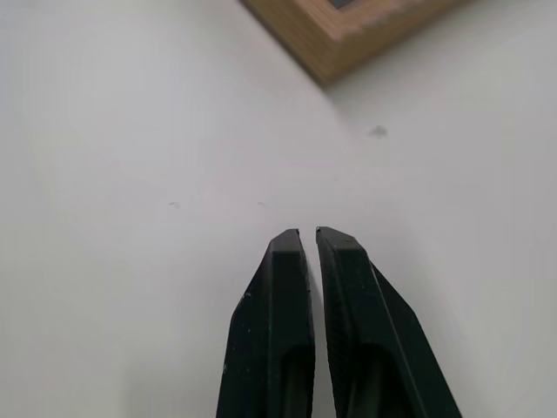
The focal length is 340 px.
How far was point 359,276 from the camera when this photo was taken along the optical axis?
6.8 cm

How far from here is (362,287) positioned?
0.217 feet

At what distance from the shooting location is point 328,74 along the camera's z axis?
11.8 centimetres

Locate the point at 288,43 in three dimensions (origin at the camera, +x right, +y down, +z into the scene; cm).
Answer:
(0.5, -6.1, 12.5)

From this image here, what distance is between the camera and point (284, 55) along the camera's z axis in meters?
0.130

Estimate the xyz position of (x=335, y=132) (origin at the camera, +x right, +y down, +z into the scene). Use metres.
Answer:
(0.021, -0.027, 0.120)

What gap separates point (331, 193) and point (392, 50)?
63mm

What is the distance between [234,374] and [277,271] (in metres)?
0.021

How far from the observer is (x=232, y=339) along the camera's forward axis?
0.209 ft

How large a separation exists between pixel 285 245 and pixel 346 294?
21 millimetres

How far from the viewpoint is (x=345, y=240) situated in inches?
3.22

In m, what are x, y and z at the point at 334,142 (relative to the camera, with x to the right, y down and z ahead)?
(0.021, -0.023, 0.119)

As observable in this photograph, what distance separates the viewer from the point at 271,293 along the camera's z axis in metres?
0.066

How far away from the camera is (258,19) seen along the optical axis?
13.5 centimetres

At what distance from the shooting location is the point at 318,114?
12.2 centimetres

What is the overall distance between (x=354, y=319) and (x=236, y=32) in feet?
0.390

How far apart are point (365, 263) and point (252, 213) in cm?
4.6
